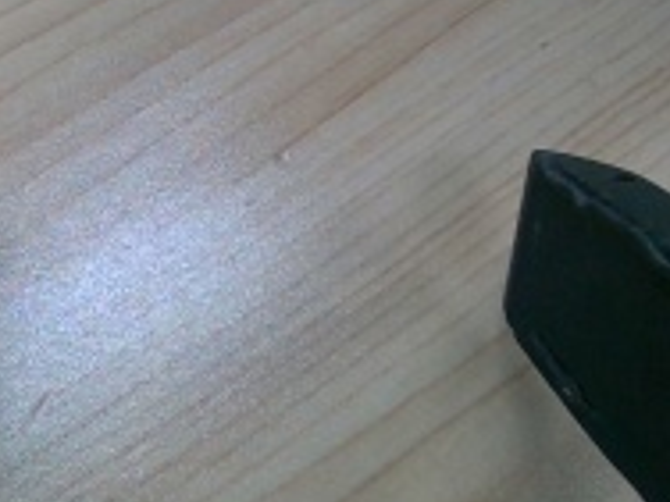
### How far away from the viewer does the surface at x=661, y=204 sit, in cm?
8.7 cm

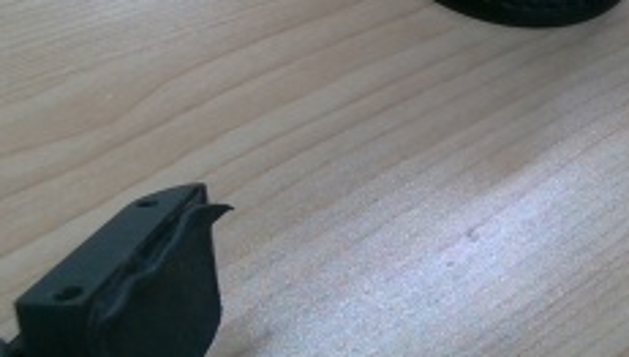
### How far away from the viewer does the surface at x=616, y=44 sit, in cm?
16.4 cm

